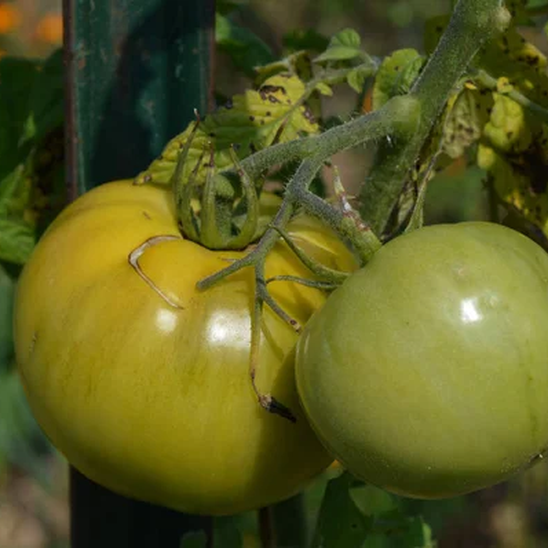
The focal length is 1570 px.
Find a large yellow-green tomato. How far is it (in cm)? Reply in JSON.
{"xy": [164, 355], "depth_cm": 41.0}
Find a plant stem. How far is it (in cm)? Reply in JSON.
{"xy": [336, 138], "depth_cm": 41.8}
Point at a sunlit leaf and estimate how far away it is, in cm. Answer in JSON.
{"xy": [240, 128], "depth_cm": 45.2}
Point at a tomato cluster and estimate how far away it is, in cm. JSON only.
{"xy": [354, 368], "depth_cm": 38.5}
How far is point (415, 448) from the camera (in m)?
0.384
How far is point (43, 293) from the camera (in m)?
0.426
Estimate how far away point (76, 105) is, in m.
0.477
